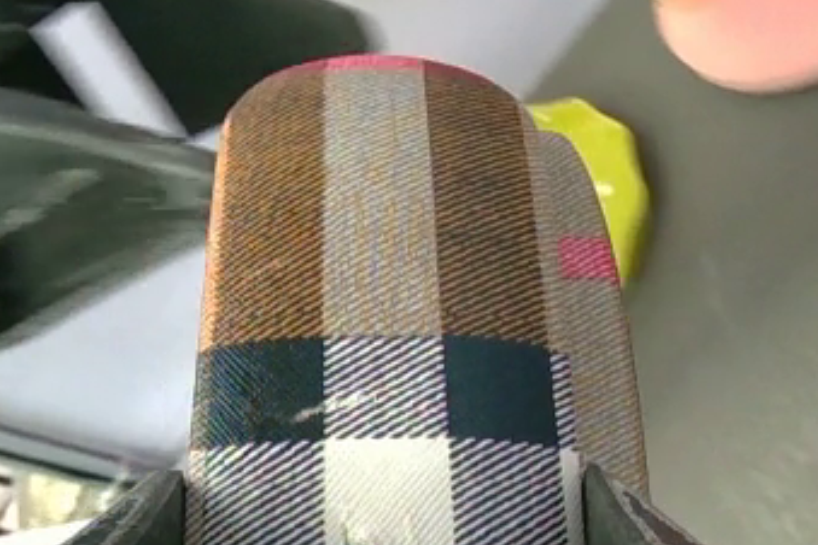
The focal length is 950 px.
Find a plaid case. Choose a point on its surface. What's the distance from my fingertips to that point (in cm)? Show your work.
Where the fingertips would meet: at (393, 491), depth ~ 14.9 cm
Plaid case: at (413, 367), depth ~ 14.4 cm
Forward = object depth - fingertip depth = 14.4 - 14.9 = -0.5 cm
Right of the fingertips ~ 0.3 cm
Down from the fingertips ~ -1.9 cm
Distance = sqrt(forward**2 + right**2 + down**2) = sqrt((-0.5)**2 + 0.3**2 + (-1.9)**2) = 2.0 cm
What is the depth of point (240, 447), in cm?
14.1
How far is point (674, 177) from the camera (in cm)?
55.9
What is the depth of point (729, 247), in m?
0.515
